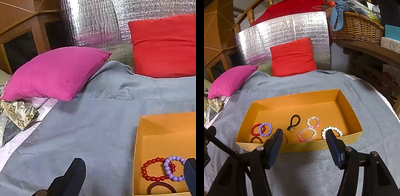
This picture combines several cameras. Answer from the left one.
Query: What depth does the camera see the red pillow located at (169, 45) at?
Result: 0.780 m
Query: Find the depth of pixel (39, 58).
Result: 0.679 m
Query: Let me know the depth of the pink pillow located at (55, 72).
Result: 0.564 m
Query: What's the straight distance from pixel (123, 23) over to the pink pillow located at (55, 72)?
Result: 0.592 m
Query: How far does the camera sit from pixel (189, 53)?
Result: 0.730 m
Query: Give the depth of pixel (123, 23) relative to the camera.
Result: 0.934 m
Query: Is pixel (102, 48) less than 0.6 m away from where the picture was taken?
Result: no
